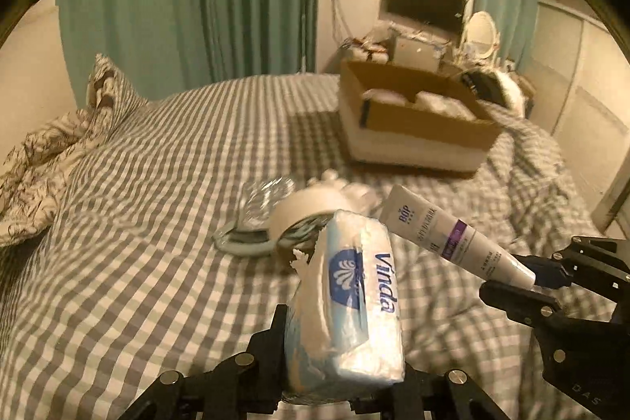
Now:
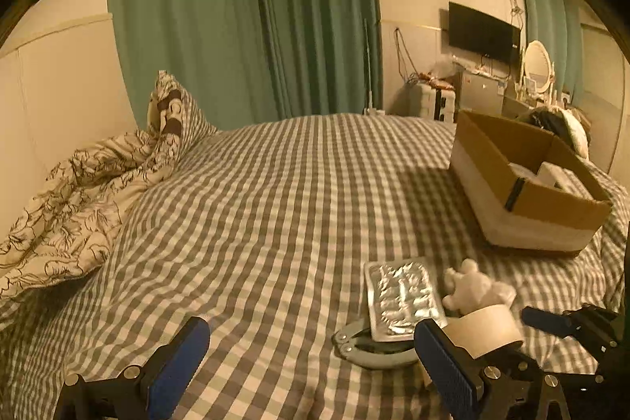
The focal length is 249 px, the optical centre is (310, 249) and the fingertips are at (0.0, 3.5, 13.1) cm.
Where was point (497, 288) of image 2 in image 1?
[348, 188]
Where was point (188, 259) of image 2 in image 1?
[114, 196]
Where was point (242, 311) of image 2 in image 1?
[147, 222]
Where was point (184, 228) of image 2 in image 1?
[112, 176]
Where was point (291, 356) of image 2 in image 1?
[177, 247]
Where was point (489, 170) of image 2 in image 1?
[351, 98]
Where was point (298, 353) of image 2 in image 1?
[183, 246]
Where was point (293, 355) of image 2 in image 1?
[179, 247]
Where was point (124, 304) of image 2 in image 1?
[67, 229]
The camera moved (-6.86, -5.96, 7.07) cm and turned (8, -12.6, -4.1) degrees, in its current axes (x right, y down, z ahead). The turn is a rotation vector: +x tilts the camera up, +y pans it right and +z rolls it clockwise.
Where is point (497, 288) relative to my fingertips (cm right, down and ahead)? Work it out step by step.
In image 1: (348, 188)
Lens distortion: too large to triangulate
Depth ≈ 17.5 cm
Right of the camera ≈ 16.7 cm
Down from the camera ≈ 3.6 cm
From the fingertips = (right, down, depth) - fingertips = (16.7, 3.6, 17.5) - (0.0, 3.5, 13.1) = (16.7, 0.1, 4.4) cm
Between the fingers? no
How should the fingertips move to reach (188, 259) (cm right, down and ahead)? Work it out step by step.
In image 1: (114, 196)
Lens distortion: too large to triangulate
Depth ≈ 25.1 cm
Right of the camera ≈ -13.4 cm
Down from the camera ≈ 1.2 cm
From the fingertips = (right, down, depth) - fingertips = (-13.4, 1.2, 25.1) - (0.0, 3.5, 13.1) = (-13.4, -2.3, 12.0) cm
Between the fingers? no
